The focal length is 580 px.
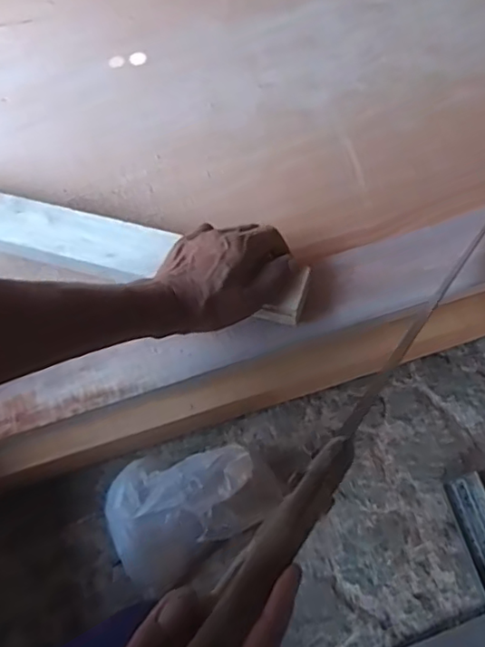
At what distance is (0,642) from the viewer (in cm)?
61.0

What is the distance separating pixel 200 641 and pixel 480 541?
0.35 metres

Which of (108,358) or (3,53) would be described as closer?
(108,358)

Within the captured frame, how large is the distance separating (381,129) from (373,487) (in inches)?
15.68

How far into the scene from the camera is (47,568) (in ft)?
2.02

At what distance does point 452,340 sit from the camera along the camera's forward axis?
597 millimetres

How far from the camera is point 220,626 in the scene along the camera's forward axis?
0.31m

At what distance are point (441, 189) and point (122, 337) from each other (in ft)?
1.22

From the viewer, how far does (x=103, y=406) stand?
0.56 meters

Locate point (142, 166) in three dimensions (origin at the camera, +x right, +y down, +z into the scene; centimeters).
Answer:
(-10.8, -18.1, 66.6)

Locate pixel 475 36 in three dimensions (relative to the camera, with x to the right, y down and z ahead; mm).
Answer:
(301, -373, 677)

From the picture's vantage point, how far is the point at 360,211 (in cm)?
61.8

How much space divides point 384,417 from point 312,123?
34.6 centimetres

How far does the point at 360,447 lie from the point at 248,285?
22.3 centimetres

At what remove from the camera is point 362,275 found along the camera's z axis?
56.3 centimetres

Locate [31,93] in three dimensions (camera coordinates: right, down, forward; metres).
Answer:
(-0.245, -0.278, 0.716)

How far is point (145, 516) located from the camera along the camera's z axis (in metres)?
0.54

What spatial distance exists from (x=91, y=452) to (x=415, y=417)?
0.32 metres

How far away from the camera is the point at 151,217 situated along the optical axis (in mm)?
645

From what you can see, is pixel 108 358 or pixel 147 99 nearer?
pixel 108 358
